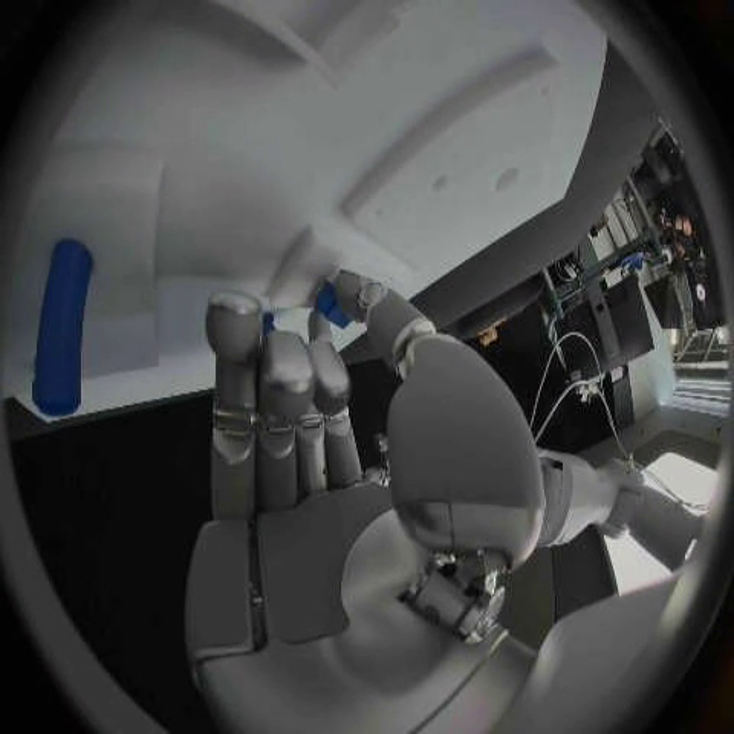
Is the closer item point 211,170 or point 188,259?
point 211,170

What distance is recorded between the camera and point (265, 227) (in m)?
0.076

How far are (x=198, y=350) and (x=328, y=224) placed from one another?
4.87 inches

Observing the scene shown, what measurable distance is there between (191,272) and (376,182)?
0.089 m

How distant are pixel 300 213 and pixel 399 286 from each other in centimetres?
11.6

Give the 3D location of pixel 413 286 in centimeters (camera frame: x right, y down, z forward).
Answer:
(5.3, -6.4, 19.4)

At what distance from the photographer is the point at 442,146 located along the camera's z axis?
0.198ft

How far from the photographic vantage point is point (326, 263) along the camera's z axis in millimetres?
107

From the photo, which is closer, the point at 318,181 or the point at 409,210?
the point at 318,181

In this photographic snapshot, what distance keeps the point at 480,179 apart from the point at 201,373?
0.247 meters

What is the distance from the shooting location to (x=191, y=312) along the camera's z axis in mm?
93

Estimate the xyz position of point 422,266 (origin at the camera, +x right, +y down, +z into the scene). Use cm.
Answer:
(5.2, -6.7, 16.0)

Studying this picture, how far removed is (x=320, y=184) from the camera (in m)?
0.070

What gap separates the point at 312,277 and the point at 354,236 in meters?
0.030

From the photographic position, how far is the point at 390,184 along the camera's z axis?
73mm

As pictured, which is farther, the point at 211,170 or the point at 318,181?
the point at 318,181

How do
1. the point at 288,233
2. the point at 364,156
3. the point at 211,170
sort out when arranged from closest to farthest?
the point at 211,170 < the point at 364,156 < the point at 288,233

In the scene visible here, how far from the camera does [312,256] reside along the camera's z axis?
0.096m

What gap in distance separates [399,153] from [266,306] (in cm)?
10.5

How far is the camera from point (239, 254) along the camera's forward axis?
0.082m

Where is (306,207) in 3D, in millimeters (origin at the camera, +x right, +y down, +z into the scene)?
(-23, -56, 77)

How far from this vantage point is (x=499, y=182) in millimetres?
86

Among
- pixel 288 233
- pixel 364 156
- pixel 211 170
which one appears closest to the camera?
pixel 211 170
